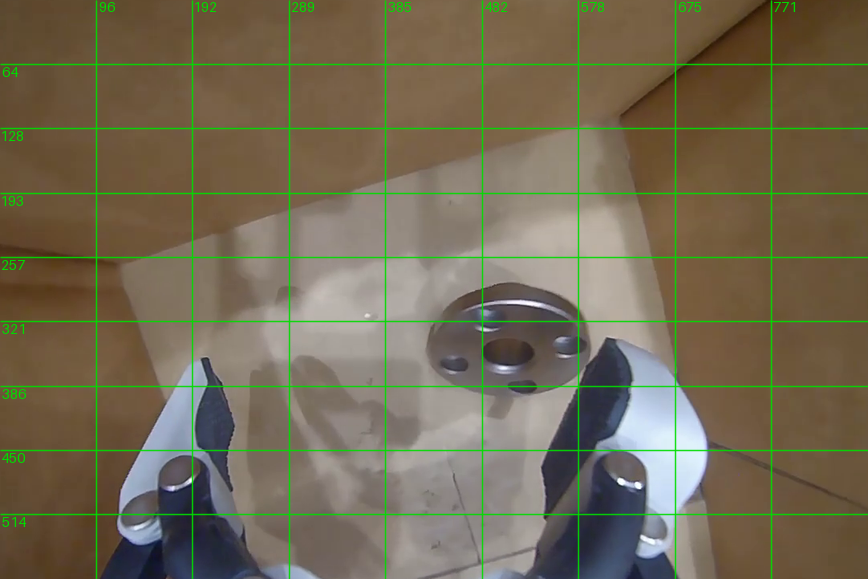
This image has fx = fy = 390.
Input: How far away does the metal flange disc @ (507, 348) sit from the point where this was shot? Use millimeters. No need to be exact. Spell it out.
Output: One hundred forty-eight millimetres
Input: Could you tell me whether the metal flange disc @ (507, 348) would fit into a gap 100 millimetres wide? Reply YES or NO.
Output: YES
